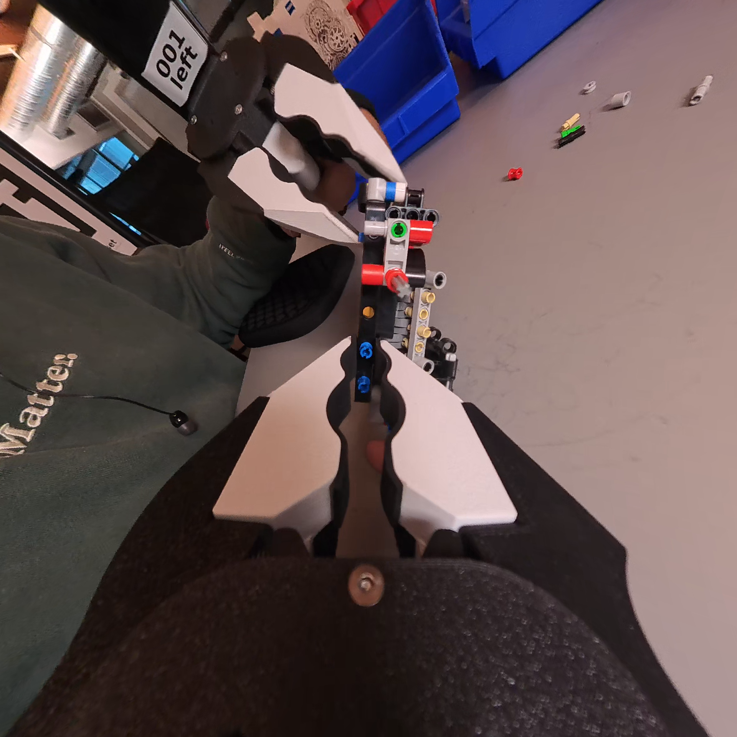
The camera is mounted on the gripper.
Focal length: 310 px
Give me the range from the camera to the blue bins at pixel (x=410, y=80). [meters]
I'd estimate 0.519 m.
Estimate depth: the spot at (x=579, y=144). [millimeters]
The camera is 217 mm from the spot at (x=579, y=144).
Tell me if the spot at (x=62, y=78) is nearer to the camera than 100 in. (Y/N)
N.
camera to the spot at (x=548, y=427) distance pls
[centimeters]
Roughly 13.7 cm from the viewpoint.
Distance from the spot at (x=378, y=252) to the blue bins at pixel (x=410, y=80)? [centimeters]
Approximately 58.5 cm.
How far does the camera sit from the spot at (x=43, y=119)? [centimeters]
Around 480.8 cm.
